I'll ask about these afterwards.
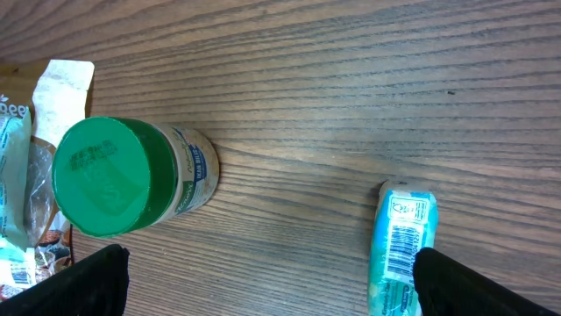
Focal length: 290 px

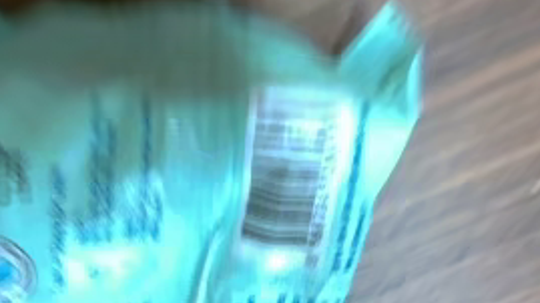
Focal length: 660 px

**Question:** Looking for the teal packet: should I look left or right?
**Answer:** Left

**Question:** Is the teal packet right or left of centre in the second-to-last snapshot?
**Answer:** Right

